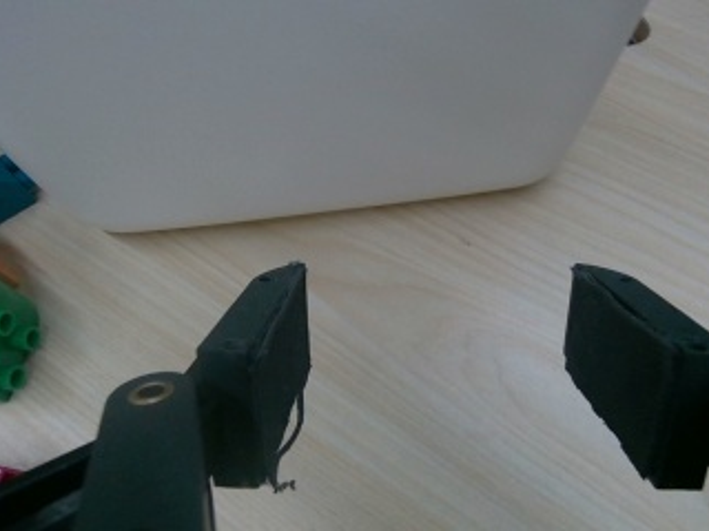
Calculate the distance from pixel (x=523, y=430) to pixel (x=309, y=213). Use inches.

5 inches.

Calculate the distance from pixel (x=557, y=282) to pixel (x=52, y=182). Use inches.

8 inches.

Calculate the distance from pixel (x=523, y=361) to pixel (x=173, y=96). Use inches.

7 inches.

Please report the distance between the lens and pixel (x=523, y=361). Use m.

0.20 meters.

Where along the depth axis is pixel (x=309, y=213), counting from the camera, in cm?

24 centimeters.

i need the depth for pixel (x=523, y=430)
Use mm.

183 millimeters.

